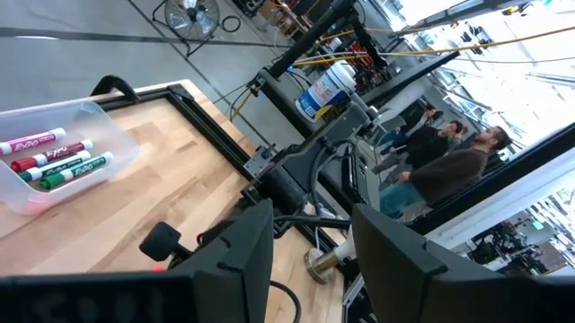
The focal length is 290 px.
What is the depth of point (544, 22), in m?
3.320
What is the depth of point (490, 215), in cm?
366.8
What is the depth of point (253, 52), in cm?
480.3
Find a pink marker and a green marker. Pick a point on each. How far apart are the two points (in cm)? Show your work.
Pink marker: pixel (24, 143), depth ≈ 42.1 cm
Green marker: pixel (99, 161), depth ≈ 48.8 cm
Gap in the image plane ≈ 7.1 cm
Depth gap = 48.8 - 42.1 = 6.7 cm
Distance = sqrt(gap in the image plane^2 + depth gap^2) = sqrt(7.1^2 + 6.7^2) = 9.8 cm
